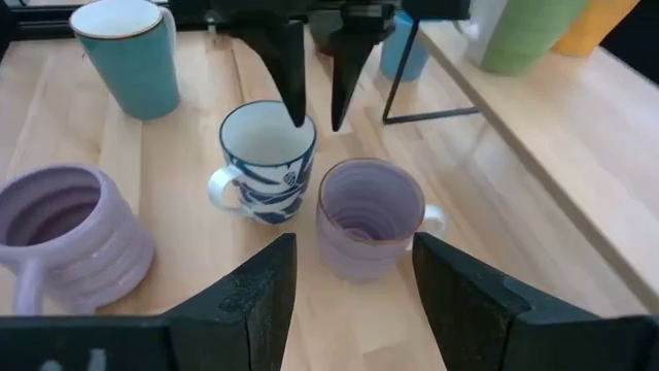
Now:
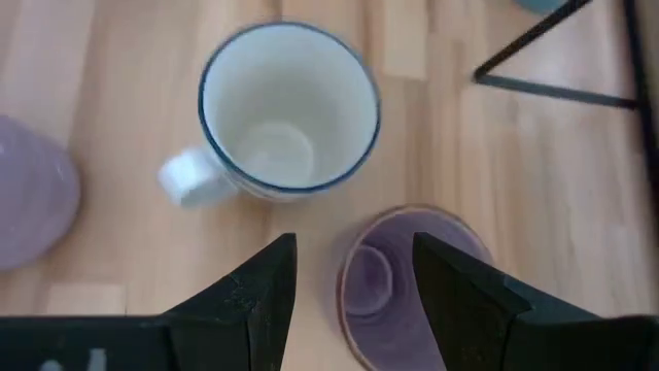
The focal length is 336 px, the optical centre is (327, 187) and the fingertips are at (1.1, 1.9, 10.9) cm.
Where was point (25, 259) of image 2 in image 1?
[119, 296]
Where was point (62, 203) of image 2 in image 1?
[141, 253]
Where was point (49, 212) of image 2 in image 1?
[135, 260]
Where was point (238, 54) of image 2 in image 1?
[236, 119]
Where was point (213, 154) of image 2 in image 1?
[235, 168]
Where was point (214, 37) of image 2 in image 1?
[212, 129]
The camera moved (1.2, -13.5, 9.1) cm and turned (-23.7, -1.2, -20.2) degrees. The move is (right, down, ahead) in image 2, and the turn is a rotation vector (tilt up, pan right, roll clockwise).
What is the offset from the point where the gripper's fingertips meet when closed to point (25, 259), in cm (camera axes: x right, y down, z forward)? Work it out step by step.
Match in image 1: (119, 296)
Lens distortion: small
Without the rotation = (119, 296) rotated by (23.7, 1.2, 20.2) degrees = (129, 80)
Disparity in y = 80 - 259 = -179 px
Pixels from centre = 80 - 187 = -107 px
Depth = (focal length × move down - pixels from centre × move ahead) / disparity = (336 × (-13.5) - (-107) × 9.1) / (-179) = (-4536 - (-973.7)) / (-179) = -3562.3 / (-179) = 19.9 cm
Right of the camera ≈ -18.1 cm
Down from the camera ≈ 4.3 cm
From the fingertips = (right, down, depth) - fingertips = (-18.1, 4.3, 19.9) - (1.1, 1.9, 10.9) = (-19.2, 2.4, 9.0) cm
Would the fingertips close on that exact spot? no
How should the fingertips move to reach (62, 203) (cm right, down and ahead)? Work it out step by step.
Match in image 1: (141, 253)
Lens distortion: small
Without the rotation = (141, 253) rotated by (23.7, 1.2, 20.2) degrees = (155, 44)
Disparity in y = 44 - 203 = -159 px
Pixels from centre = 44 - 187 = -143 px
Depth = (focal length × move down - pixels from centre × move ahead) / disparity = (336 × (-13.5) - (-143) × 9.1) / (-159) = (-4536 - (-1301.3)) / (-159) = -3234.7 / (-159) = 20.3 cm
Right of the camera ≈ -16.2 cm
Down from the camera ≈ 1.0 cm
From the fingertips = (right, down, depth) - fingertips = (-16.2, 1.0, 20.3) - (1.1, 1.9, 10.9) = (-17.3, -0.9, 9.4) cm
Would the fingertips close on that exact spot? no
